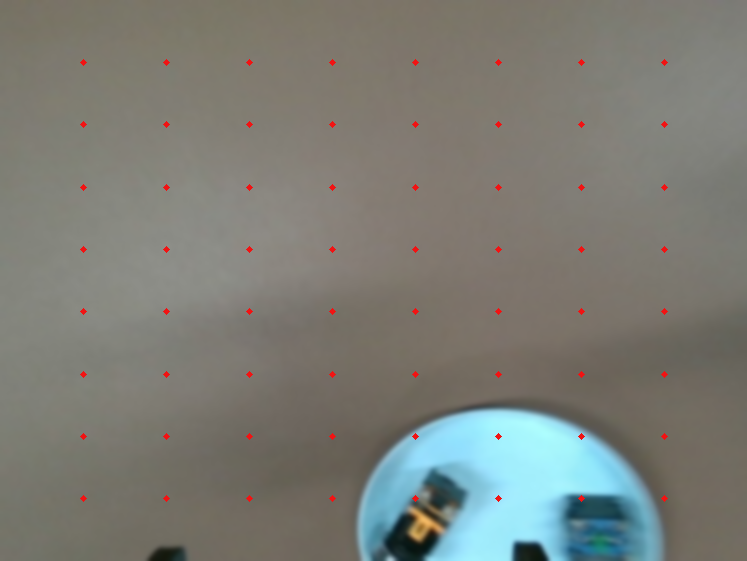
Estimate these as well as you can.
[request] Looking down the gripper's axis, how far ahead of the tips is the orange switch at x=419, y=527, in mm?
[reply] 158
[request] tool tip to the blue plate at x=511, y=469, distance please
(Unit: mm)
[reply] 203
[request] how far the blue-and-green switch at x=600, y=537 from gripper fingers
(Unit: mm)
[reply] 209
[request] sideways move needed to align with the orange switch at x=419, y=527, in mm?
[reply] 29 right
